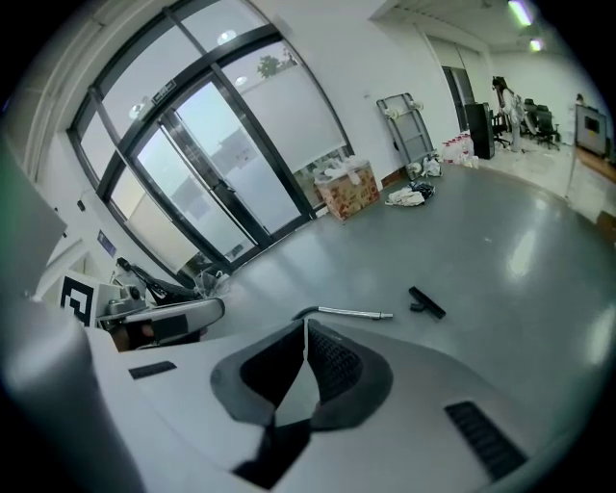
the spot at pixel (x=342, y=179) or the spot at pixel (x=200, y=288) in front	spot at pixel (x=342, y=179)
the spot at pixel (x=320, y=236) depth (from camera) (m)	1.7
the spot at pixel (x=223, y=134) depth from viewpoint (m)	1.3
